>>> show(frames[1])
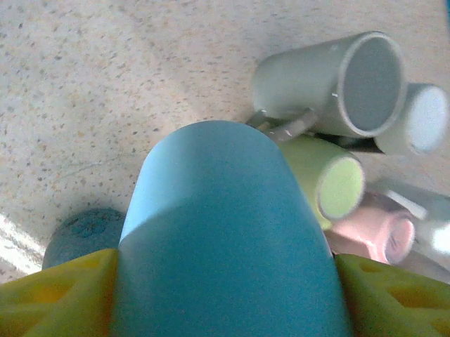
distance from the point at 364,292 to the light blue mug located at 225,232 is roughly 4.0 centimetres
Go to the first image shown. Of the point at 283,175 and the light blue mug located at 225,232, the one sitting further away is the point at 283,175.
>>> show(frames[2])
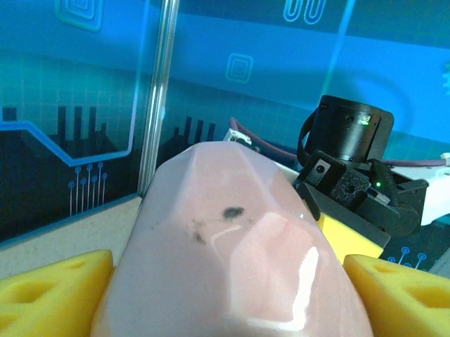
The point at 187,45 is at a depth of 82.3 centimetres.
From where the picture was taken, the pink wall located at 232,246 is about 6.8 centimetres away.
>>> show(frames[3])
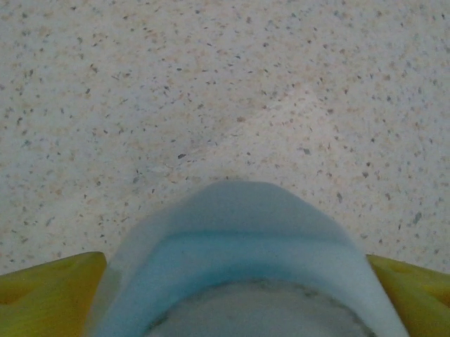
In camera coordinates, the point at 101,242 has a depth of 15.0 centimetres.
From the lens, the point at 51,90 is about 15.7 centimetres away.
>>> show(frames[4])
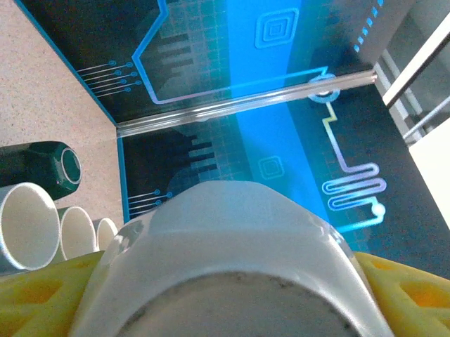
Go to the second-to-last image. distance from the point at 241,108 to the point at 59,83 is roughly 10.6 centimetres
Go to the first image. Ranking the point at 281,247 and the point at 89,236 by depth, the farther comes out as the point at 89,236.
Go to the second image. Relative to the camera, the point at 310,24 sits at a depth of 67.2 centimetres.
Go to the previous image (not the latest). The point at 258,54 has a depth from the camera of 16.1 centimetres.
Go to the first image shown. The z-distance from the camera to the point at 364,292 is 7.2 centimetres.
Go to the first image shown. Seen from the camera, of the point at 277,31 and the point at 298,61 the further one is the point at 277,31.
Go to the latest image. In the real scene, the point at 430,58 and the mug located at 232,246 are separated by 265.6 centimetres, point to point.
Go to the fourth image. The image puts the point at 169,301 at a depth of 5.7 centimetres.
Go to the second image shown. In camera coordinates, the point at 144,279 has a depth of 6.3 centimetres.
